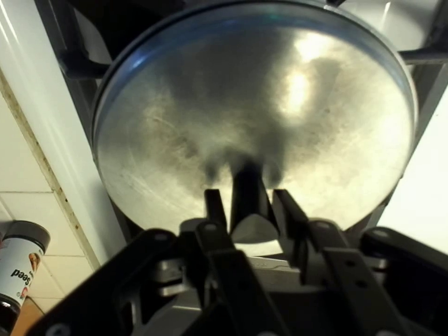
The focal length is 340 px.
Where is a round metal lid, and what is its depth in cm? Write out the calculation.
Position in the image: (254, 107)
Edge pixels: (93, 117), (417, 112)
Apparent size = √((417 − 93)² + (117 − 112)²) = 324 px
True size ≈ 13.9 cm
Distance from the camera = focal length × true size / apparent size = 340 × 13.9 / 324 = 14.6 cm
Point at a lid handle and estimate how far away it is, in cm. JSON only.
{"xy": [254, 226], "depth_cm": 14.6}
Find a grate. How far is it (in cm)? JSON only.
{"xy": [86, 69], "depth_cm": 22.2}
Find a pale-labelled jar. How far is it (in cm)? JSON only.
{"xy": [9, 266], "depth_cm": 33.2}
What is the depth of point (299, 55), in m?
0.12
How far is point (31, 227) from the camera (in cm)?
36.7
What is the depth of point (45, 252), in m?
0.38
